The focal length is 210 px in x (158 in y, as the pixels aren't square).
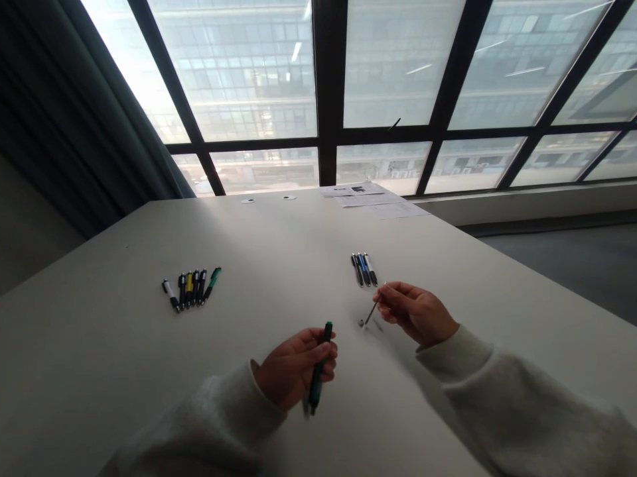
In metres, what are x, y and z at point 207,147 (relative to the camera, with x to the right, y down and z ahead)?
(-0.700, -0.761, 1.293)

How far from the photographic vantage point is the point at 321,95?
117.1cm

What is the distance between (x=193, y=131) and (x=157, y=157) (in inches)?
11.62

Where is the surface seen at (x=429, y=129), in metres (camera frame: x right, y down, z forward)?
(0.769, -1.004, 1.443)

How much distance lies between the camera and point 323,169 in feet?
4.876

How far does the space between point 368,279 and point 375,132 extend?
1.432 metres

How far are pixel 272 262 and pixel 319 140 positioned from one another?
48.82 inches

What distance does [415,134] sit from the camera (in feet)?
4.863

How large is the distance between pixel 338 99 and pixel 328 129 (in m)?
0.198

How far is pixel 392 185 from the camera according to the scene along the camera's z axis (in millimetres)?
1799

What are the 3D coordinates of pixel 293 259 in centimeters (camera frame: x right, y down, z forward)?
(-6.8, 7.7, 55.6)

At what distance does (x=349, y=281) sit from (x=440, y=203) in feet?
5.696

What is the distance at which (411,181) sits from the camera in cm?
175.5

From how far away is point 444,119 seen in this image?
1.416 meters

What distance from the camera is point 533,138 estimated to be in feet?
5.514

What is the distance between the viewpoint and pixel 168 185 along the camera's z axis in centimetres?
121.5

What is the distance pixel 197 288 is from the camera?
0.467m
